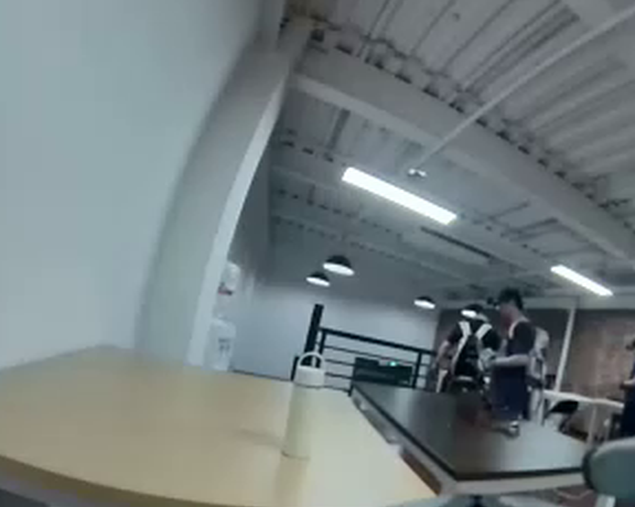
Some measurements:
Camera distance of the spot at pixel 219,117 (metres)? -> roughly 1.927 metres
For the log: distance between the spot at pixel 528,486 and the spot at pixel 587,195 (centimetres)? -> roughly 298.5 centimetres
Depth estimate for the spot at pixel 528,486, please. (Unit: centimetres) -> roughly 56.4 centimetres
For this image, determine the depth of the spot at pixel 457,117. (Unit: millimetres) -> roughly 2356 millimetres
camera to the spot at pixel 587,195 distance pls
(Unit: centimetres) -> roughly 246.1 centimetres
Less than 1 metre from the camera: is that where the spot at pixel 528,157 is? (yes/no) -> no
